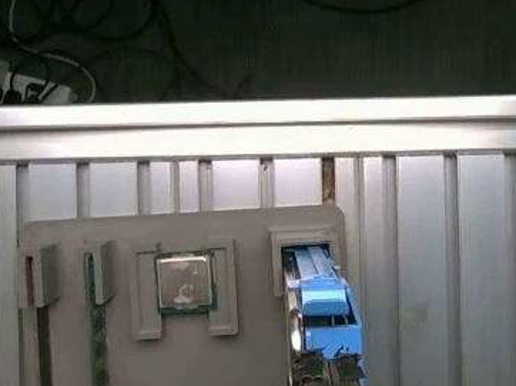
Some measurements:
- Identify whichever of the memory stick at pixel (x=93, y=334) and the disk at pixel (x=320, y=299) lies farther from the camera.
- the memory stick
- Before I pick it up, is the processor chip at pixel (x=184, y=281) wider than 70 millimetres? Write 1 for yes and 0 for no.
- 0
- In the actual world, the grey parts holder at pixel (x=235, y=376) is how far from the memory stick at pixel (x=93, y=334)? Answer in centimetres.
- 9.1 centimetres
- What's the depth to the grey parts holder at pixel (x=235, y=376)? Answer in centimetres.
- 35.2 centimetres
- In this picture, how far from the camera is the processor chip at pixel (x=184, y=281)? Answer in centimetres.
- 34.1 centimetres
